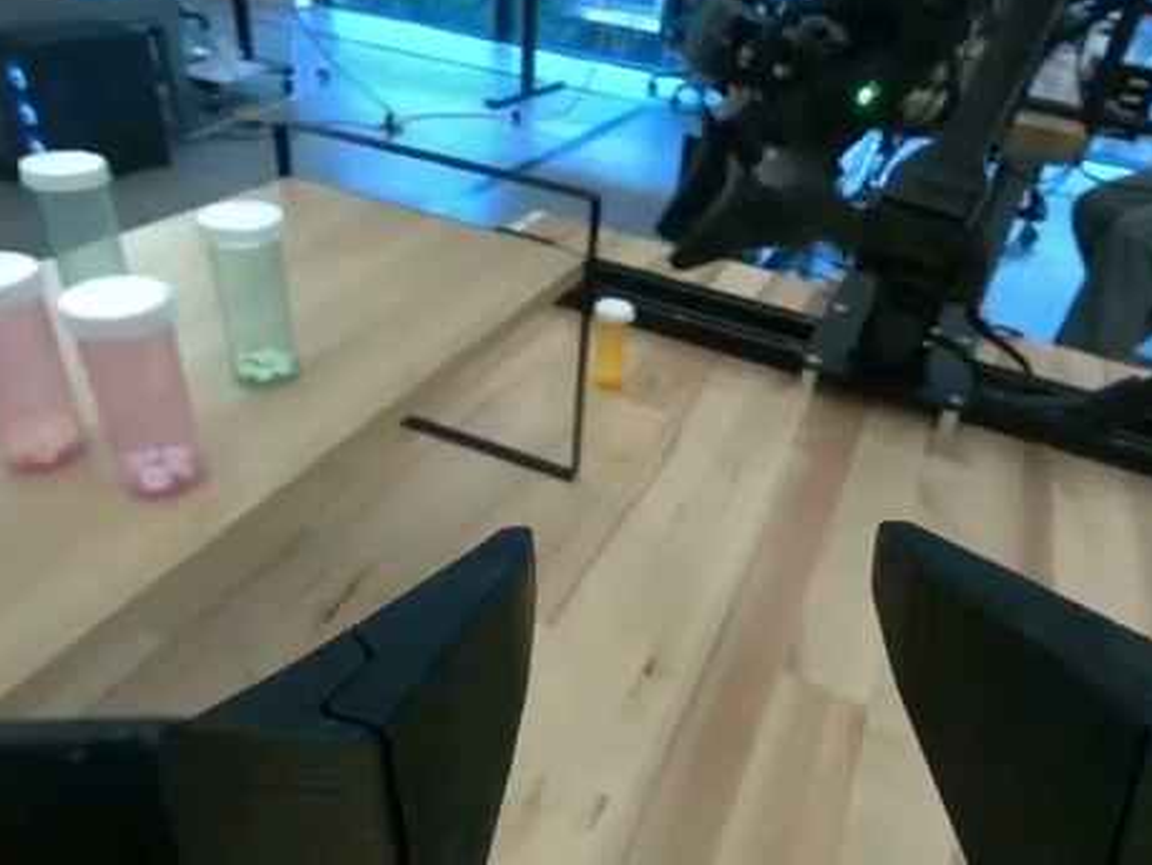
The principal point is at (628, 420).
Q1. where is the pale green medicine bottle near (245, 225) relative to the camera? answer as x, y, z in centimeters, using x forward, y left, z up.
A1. 26.8, 12.7, 6.5

